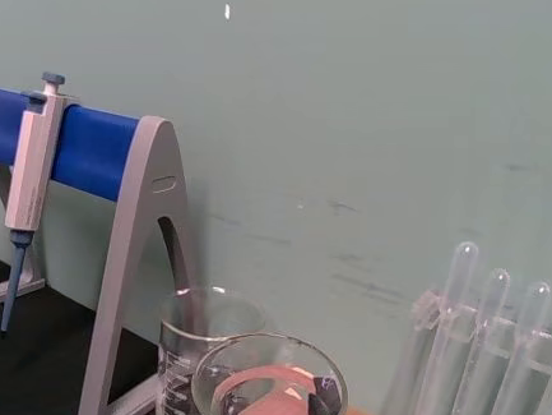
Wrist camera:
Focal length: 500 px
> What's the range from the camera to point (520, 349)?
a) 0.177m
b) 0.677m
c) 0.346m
c)
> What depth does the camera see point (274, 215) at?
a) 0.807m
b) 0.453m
b)
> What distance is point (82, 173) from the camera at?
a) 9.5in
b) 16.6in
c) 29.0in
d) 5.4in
b)
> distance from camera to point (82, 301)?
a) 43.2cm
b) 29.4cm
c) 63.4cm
c)
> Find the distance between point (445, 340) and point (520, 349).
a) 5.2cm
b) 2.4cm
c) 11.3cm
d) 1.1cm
a)
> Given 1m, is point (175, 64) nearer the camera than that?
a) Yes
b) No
a)
